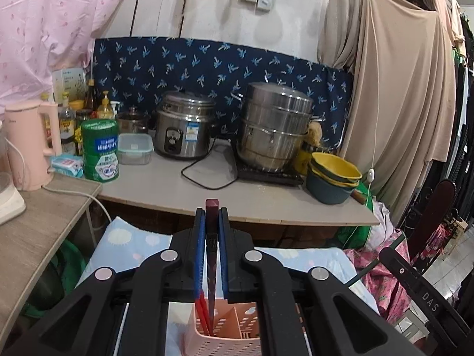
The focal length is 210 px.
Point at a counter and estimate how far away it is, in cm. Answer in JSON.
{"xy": [246, 200], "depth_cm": 69.8}
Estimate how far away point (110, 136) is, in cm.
59.5
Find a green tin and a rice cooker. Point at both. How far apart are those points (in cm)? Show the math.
Green tin: at (100, 149), depth ≈ 58.4 cm
Rice cooker: at (185, 128), depth ≈ 82.0 cm
Difference in the image plane ≈ 24.8 cm
Depth difference = 82.0 - 58.4 = 23.6 cm
Straight-line distance = √(difference in the image plane² + depth difference²) = √(24.8² + 23.6²) = 34.2 cm
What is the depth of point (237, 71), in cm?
99.8
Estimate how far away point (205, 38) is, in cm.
103.4
